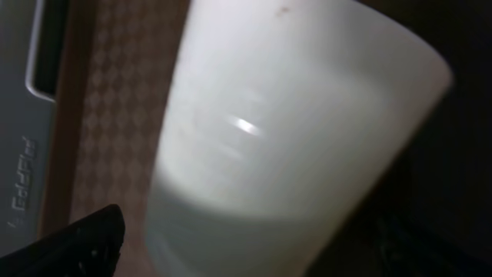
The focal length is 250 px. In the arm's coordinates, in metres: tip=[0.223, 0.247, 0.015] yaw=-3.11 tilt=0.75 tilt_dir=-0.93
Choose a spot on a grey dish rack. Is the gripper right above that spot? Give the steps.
Grey dish rack: pixel (18, 181)
Spot straight below the gripper: (269, 219)
Error right in the image ~ -0.173 m
Error up in the image ~ 0.016 m
Image right, in the arm's axes = (cos(yaw), sin(yaw)) = (cos(-3.11), sin(-3.11)) = (-1.000, -0.032)
Image up, in the arm's axes = (-sin(yaw), cos(yaw)) = (0.032, -1.000)
Move = error right * image right + error up * image up = -0.173 * (-1.000, -0.032) + 0.016 * (0.032, -1.000) = (0.174, -0.010) m
New position = tip + move = (0.223, 0.247) + (0.174, -0.010) = (0.397, 0.237) m
Length of the move = sqrt(0.174**2 + (-0.010)**2) = 0.174 m
Lined up (within 0.02 m)? 0.174 >= 0.02, so no
